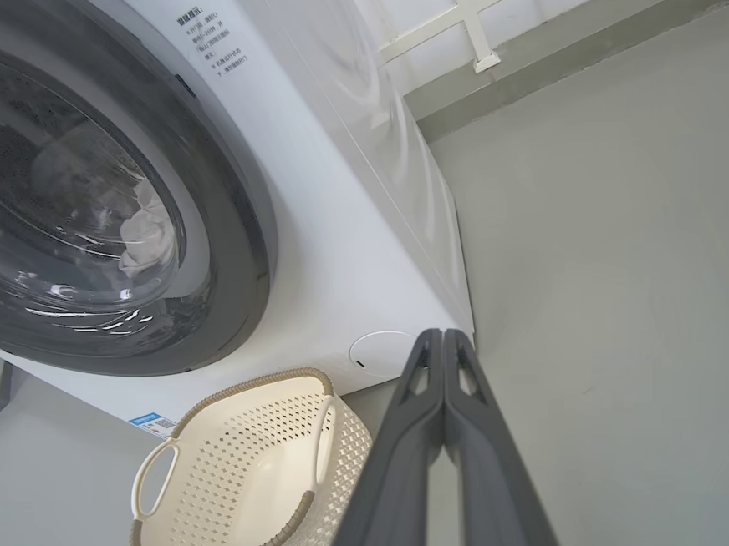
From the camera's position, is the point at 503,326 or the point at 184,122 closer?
the point at 184,122

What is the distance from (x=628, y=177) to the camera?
577mm

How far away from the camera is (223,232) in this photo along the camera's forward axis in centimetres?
35.7

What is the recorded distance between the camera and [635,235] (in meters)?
0.500

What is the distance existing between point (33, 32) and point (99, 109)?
5.4 centimetres

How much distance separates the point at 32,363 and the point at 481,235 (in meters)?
0.674

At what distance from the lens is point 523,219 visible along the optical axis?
0.648 metres

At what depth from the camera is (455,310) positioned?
47.7cm

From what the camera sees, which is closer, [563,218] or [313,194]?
[313,194]

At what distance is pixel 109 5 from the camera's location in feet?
0.912

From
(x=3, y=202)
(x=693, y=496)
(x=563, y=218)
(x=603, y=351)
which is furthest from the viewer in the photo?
(x=563, y=218)

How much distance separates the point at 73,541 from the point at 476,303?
823 mm

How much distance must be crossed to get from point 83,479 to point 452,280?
2.831 ft

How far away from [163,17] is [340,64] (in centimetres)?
17.4

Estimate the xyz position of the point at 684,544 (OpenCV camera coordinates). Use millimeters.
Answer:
(252, 219, 276)

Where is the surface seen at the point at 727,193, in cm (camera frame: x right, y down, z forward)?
(47.6, -10.6, 45.4)

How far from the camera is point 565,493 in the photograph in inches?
14.02

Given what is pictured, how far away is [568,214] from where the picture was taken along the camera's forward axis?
60.0 cm

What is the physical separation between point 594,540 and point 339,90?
47.2cm

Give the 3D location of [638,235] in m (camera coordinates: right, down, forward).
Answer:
(0.373, -0.051, 0.498)

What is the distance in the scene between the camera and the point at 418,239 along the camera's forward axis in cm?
45.5

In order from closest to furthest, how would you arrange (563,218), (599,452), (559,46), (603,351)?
(599,452)
(603,351)
(563,218)
(559,46)

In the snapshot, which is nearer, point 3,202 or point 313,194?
point 313,194
